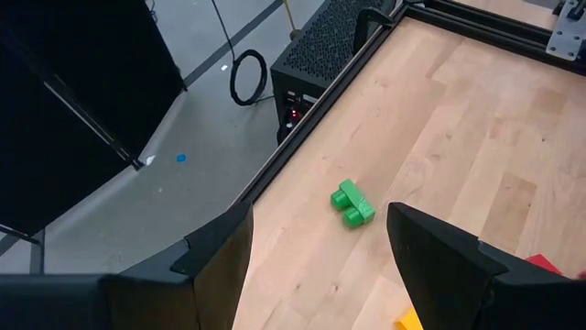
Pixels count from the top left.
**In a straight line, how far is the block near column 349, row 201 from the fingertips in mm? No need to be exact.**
333

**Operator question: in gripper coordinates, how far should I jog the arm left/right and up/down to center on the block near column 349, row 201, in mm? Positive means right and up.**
[67, -138]

